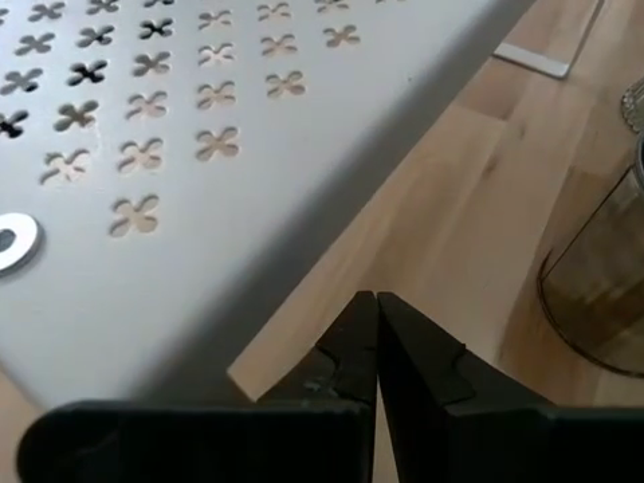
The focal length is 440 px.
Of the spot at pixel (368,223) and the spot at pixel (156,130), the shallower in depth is the spot at pixel (156,130).
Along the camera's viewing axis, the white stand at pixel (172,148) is eight centimetres out.
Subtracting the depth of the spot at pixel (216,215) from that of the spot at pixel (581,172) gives eighteen centimetres.
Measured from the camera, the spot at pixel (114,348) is six centimetres away.
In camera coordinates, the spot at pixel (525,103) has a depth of twenty-nine centimetres.
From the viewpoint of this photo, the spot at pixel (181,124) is eight centimetres away.
